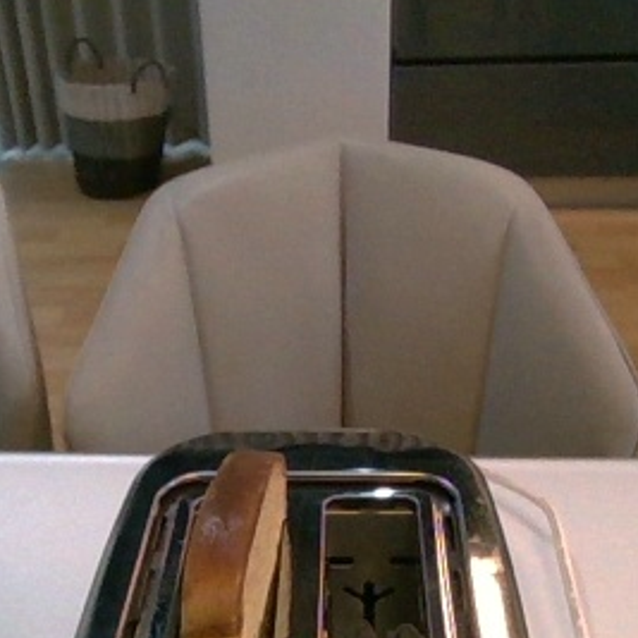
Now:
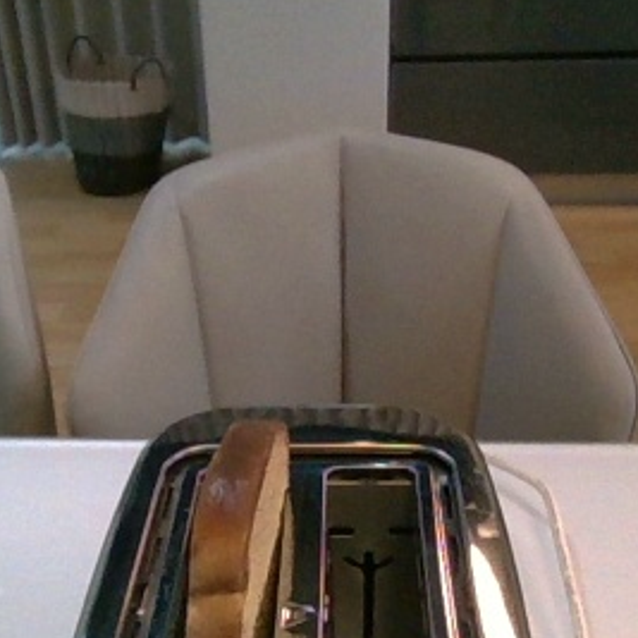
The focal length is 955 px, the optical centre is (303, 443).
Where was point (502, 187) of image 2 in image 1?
[505, 197]
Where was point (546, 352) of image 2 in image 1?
[549, 364]
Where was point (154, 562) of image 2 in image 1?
[146, 598]
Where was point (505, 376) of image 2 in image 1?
[508, 388]
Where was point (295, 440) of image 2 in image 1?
[293, 468]
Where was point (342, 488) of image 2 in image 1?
[342, 518]
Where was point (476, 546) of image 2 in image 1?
[480, 579]
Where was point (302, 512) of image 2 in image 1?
[299, 545]
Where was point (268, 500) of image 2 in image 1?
[264, 536]
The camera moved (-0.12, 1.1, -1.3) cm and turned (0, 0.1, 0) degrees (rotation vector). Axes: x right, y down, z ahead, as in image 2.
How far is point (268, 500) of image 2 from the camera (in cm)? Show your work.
Match in image 1: (264, 536)
Lens distortion: small
Without the rotation = (264, 536) rotated by (0, -0.1, 0) degrees = (262, 536)
Parallax in y = 536 - 500 = 36 px
Pixels from centre = 536 - 443 = 93 px
Depth = (focal length * move down - pixels from centre * move ahead) / parallax = (955 * 1.1 - 93 * (-1.3)) / 36 = (1050.5 - (-120.9)) / 36 = 1171.4 / 36 = 32.5 cm
